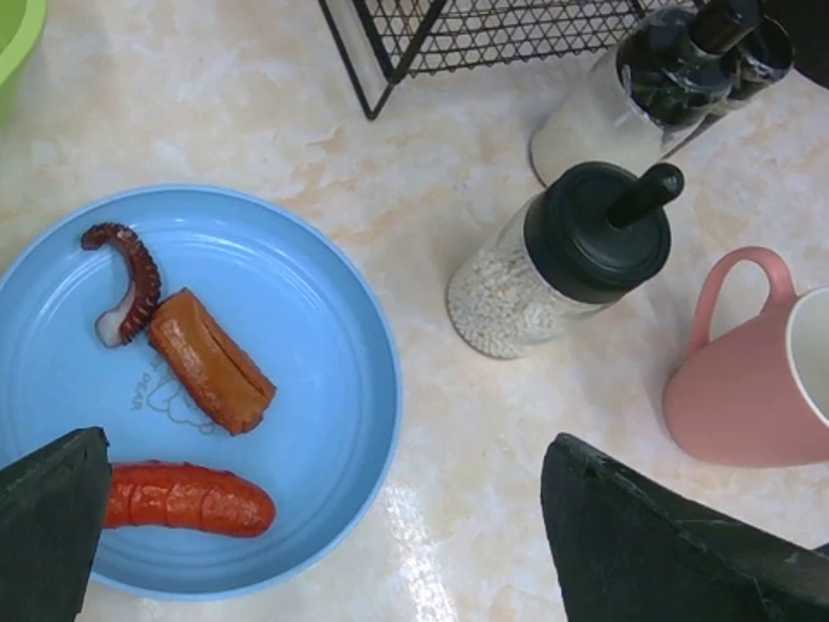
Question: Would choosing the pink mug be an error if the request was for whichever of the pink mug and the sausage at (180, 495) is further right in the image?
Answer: No

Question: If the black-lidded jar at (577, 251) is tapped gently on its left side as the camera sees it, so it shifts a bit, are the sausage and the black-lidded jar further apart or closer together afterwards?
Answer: Further apart

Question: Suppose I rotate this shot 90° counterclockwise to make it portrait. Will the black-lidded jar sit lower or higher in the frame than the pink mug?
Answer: Lower

